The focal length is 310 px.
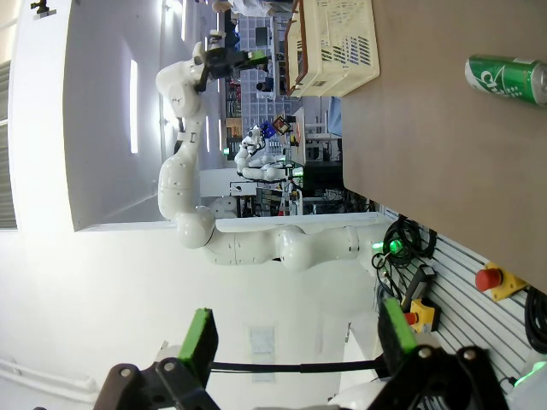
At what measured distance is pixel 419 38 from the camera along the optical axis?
1.781 ft

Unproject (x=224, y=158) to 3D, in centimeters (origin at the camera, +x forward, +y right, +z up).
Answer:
(615.8, -84.0, 112.1)

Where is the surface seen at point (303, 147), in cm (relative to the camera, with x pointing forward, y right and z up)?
(304.0, 37.7, 66.6)

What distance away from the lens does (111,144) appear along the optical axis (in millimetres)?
2480

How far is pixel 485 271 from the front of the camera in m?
0.425

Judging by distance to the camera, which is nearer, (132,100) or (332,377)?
(332,377)

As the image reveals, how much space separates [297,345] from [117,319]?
1.373 meters

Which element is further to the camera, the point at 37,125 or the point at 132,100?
the point at 132,100

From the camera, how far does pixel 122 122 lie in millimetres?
2682

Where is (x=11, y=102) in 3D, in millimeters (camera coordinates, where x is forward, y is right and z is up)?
(1661, -1921, 839)

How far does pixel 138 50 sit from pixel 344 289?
314.5 cm

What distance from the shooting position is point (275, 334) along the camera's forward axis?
216.4 cm

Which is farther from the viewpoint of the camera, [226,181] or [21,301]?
[226,181]

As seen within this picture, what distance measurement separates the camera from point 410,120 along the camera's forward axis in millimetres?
665

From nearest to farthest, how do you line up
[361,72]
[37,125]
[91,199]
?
[361,72]
[37,125]
[91,199]

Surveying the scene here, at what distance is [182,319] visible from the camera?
6.826ft

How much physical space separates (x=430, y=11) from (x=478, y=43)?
0.173m

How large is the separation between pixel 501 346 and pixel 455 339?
0.162 m

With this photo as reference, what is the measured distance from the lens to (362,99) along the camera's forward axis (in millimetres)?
959

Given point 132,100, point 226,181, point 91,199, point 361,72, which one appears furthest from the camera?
point 226,181

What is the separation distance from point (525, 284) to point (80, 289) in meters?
2.453

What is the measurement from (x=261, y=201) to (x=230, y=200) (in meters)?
1.079

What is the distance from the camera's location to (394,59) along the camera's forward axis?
0.670 meters
